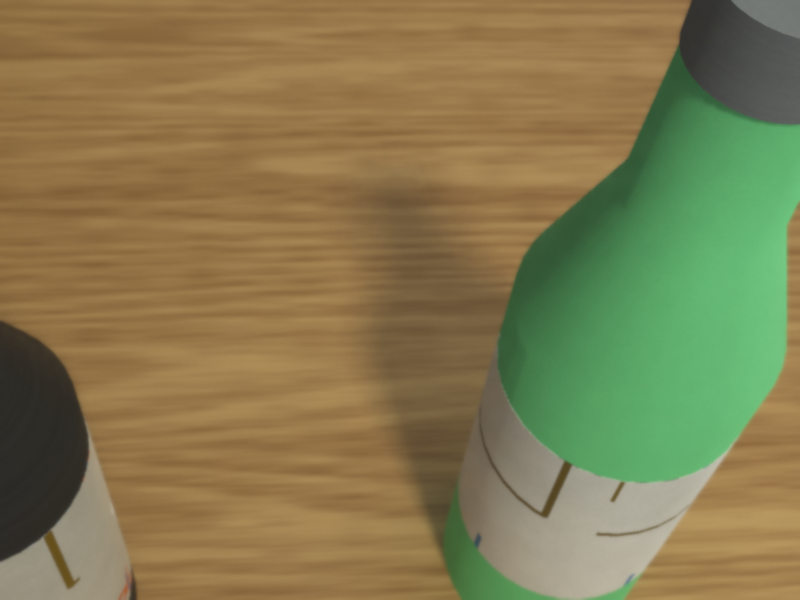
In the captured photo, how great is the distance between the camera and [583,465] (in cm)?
25.2

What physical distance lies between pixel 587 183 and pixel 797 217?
0.083 meters

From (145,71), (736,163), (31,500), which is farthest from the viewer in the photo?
(145,71)

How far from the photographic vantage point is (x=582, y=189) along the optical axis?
44.9cm

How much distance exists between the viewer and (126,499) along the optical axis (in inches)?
14.31

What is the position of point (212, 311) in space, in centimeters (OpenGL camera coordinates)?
(-6.6, -0.4, -40.5)

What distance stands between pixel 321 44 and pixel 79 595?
269 mm

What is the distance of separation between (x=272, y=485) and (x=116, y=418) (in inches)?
2.24

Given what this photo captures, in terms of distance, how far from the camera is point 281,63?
0.474 metres

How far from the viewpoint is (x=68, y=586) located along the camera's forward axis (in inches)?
11.00

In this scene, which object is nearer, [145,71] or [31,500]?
[31,500]

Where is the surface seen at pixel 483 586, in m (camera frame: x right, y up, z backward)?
(0.024, -0.083, -0.333)

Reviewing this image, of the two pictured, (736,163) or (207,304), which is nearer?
(736,163)

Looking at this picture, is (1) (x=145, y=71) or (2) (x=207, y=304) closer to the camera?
(2) (x=207, y=304)

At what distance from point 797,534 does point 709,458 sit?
0.471 feet

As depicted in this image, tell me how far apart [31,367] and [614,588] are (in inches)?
6.61

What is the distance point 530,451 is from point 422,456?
121mm

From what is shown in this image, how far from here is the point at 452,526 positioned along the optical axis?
34.2cm

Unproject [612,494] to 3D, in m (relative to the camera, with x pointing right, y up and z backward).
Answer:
(0.048, -0.044, -0.259)

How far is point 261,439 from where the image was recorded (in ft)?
1.242

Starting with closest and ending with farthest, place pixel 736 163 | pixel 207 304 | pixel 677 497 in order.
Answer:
pixel 736 163
pixel 677 497
pixel 207 304

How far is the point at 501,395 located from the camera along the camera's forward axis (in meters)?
0.265

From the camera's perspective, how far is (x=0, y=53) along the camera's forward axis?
0.465 meters
